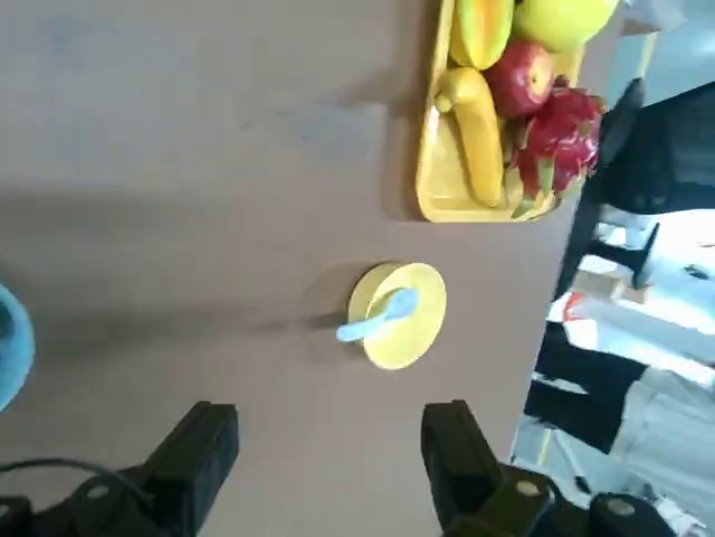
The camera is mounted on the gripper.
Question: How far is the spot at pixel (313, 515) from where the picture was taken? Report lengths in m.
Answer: about 0.53 metres

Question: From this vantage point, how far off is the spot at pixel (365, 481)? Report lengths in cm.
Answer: about 57 centimetres

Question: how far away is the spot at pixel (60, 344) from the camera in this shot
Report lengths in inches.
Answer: about 12 inches

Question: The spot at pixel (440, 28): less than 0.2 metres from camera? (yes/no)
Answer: no

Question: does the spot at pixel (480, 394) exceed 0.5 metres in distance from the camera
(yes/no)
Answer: yes

